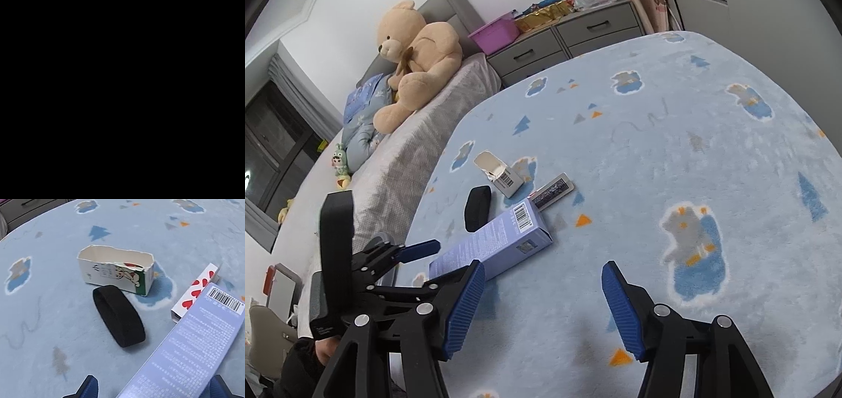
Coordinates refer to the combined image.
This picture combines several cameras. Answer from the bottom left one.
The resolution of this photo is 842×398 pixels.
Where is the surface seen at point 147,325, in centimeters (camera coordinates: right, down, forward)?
(2.3, 2.6, 16.9)

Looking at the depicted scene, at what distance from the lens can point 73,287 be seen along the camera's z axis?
8.64 inches

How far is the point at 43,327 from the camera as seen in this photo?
190 mm

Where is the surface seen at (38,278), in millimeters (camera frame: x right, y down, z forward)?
(-122, -33, 246)

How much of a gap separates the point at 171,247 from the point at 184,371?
18.2 cm

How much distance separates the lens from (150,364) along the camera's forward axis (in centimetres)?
11.3

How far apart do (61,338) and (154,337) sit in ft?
0.304

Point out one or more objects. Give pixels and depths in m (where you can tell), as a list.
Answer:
- heart-print packet (196,292)
- torn carton (117,269): 0.180 m
- black band (118,320)
- long lilac box (176,368): 0.109 m

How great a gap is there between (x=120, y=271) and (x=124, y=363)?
8.7 centimetres

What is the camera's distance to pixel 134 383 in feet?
0.351

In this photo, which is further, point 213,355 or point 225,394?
point 213,355

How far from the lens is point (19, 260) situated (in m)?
0.297

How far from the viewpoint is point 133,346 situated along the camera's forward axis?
0.158 metres

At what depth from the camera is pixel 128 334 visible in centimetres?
14.1

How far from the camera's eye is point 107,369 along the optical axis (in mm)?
149

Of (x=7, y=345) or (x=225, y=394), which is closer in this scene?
(x=225, y=394)

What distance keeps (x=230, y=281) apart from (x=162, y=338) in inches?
4.42

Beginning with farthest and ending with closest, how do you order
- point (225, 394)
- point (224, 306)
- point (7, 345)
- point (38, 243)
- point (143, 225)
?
point (38, 243)
point (143, 225)
point (7, 345)
point (224, 306)
point (225, 394)
